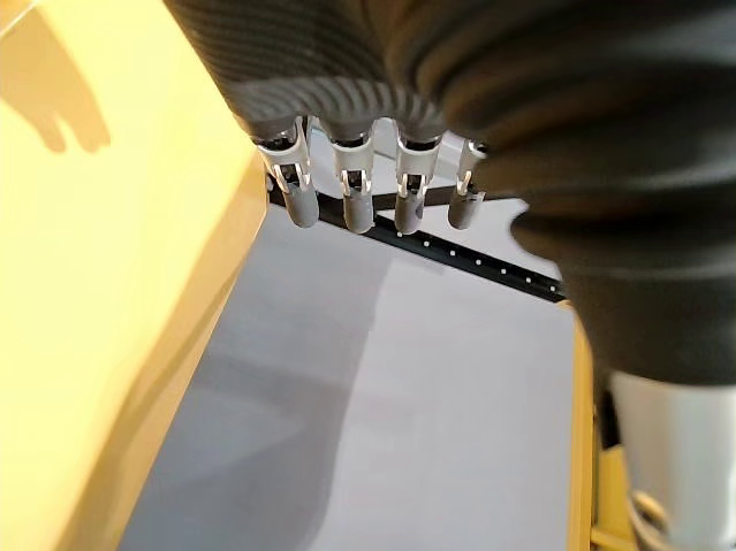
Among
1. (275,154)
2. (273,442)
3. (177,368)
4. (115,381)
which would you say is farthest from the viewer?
(273,442)

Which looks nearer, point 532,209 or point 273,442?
point 532,209

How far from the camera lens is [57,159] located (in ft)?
0.51

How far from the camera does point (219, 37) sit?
71 mm

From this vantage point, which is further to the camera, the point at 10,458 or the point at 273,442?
the point at 273,442

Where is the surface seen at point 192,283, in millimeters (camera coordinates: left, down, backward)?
(176, 9, -362)

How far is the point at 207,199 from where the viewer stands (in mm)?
334

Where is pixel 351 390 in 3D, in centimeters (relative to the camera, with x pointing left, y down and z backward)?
(3.4, 26.4, -79.3)

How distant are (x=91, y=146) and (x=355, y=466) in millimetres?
750

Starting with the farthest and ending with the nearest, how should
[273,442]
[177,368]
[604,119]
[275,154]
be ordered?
[273,442]
[177,368]
[275,154]
[604,119]

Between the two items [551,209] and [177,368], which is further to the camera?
[177,368]

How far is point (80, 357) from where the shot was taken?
219 millimetres

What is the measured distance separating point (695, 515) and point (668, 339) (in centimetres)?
3.4

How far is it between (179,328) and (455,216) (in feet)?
1.05

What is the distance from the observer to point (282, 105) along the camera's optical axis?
8.7 centimetres

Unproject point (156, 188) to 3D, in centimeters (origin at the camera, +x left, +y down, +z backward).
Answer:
(14.0, -5.8, -24.0)

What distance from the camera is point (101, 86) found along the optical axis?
166mm

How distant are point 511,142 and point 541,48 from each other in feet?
0.05

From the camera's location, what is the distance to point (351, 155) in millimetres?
137

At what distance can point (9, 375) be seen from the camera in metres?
0.16

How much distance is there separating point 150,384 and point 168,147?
23.0 cm

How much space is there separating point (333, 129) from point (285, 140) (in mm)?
28

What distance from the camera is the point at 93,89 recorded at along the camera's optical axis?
162mm
